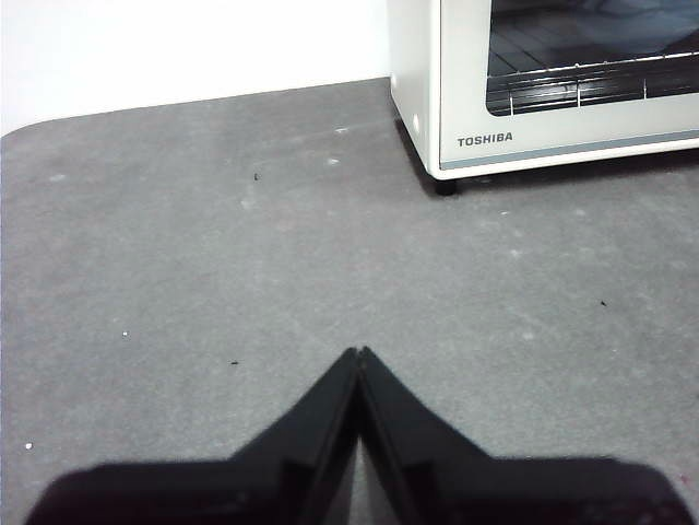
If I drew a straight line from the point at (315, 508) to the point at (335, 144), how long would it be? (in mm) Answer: Roughly 477 mm.
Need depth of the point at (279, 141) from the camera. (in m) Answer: Roughly 0.541 m.
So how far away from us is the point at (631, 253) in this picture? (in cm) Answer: Roughly 33.1 cm.
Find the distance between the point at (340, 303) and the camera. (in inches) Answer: Roughly 12.5 in.
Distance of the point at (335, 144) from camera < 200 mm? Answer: No.
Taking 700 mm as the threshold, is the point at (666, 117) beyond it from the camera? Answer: No.
